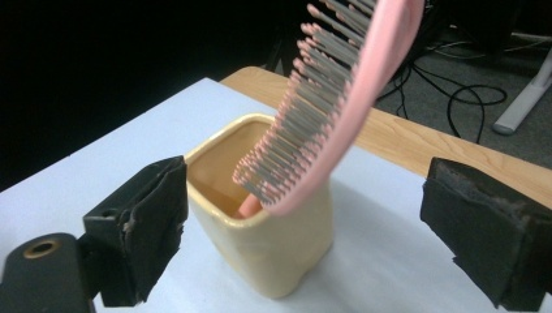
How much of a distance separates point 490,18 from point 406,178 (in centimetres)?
146.0

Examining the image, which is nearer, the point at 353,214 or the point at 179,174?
the point at 179,174

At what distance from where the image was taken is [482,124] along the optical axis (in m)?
1.152

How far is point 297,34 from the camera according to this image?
138.0 cm

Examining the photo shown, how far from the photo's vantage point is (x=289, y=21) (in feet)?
4.384

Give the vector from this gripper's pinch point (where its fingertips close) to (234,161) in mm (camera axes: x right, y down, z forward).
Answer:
(-41, -3, 110)

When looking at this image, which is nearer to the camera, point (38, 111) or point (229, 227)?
point (229, 227)

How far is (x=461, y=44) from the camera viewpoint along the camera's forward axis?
5.249 ft

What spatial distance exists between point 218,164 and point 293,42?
1309mm

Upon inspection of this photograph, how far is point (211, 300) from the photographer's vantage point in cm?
22.7

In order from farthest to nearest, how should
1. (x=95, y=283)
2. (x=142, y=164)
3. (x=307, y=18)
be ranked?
1. (x=307, y=18)
2. (x=142, y=164)
3. (x=95, y=283)

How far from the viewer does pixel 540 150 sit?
102.2 centimetres

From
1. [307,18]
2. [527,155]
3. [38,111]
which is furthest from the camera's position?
[307,18]

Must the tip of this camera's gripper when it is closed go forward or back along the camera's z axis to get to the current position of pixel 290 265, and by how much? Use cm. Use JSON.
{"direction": "forward", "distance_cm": 7.7}

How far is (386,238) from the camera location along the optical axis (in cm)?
24.0

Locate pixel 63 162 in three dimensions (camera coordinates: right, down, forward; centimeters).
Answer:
(-29.9, 0.9, 39.5)

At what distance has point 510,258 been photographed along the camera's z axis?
6.2cm

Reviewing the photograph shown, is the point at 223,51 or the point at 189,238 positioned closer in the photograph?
the point at 189,238

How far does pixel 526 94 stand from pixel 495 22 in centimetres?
35.6

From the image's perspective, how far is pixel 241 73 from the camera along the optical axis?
536mm

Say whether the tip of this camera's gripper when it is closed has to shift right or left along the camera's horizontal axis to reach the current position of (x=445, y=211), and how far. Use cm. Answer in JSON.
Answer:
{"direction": "right", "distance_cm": 4.0}

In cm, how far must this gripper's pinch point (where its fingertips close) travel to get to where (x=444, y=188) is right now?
5.1

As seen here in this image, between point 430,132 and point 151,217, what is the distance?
0.357 m

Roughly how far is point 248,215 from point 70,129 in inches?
40.26

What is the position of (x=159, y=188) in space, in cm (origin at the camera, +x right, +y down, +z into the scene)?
(-3.0, 0.8, 7.3)

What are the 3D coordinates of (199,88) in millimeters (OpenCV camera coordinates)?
(-128, -115, 480)

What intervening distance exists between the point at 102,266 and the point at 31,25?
1.018m
